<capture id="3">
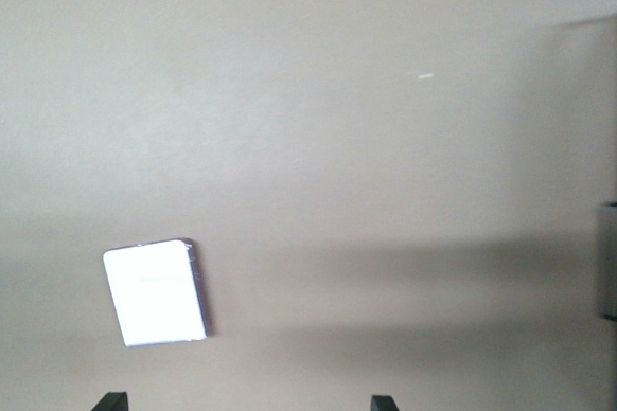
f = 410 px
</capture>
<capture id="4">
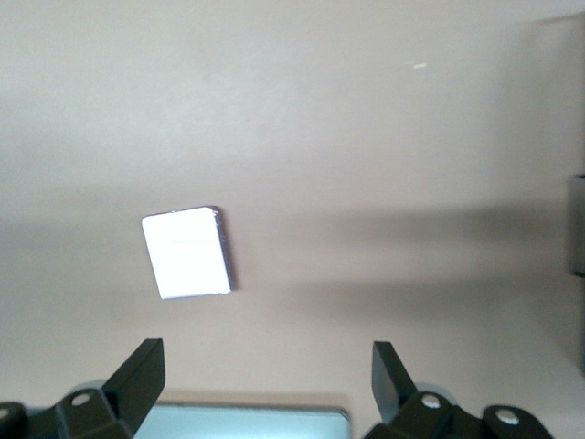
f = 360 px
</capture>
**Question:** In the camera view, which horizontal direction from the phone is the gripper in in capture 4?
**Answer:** Right.

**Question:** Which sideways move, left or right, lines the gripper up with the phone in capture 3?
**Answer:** Left.

